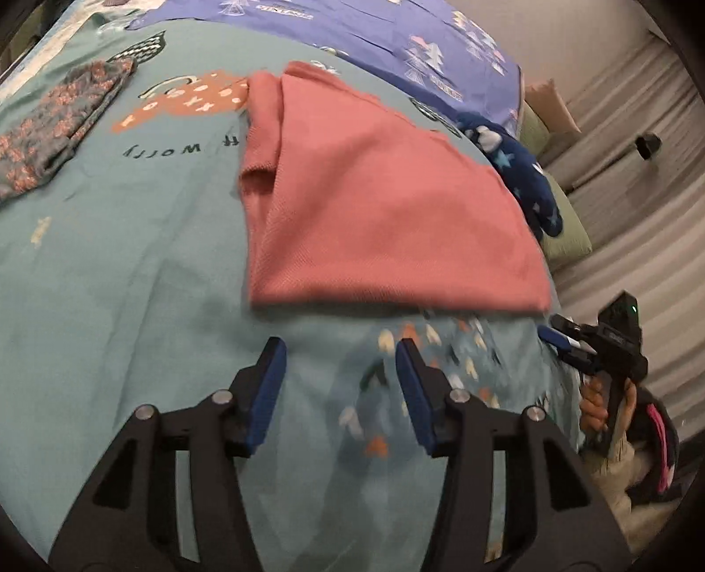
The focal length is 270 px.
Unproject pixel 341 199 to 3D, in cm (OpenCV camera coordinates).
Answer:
(-0.7, -5.4, 16.4)

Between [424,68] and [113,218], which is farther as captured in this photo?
[424,68]

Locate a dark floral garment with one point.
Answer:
(57, 131)

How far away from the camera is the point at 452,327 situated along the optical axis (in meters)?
0.182

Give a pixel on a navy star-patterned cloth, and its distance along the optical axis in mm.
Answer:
(524, 175), 465 mm

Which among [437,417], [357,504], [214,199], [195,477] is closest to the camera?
[195,477]

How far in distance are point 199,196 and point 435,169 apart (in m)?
0.223

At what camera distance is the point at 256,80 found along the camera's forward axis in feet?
0.624

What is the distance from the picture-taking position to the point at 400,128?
255mm

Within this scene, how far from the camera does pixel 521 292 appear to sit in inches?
10.39

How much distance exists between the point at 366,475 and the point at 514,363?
0.176 metres

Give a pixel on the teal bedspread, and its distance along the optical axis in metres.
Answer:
(109, 263), 0.099 metres

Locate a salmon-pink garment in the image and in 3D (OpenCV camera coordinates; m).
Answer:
(375, 197), at (0.016, -0.061, 0.180)

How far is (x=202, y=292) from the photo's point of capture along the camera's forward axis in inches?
4.33

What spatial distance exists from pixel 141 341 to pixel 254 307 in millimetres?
56

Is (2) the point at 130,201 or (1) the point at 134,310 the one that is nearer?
(1) the point at 134,310

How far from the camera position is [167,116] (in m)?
0.160

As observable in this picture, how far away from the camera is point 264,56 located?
258 millimetres

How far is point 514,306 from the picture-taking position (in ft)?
0.808

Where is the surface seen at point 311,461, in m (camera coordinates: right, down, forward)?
(-0.017, 0.078, 0.101)

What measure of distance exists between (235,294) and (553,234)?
2.298ft

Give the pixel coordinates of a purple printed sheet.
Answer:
(375, 30)
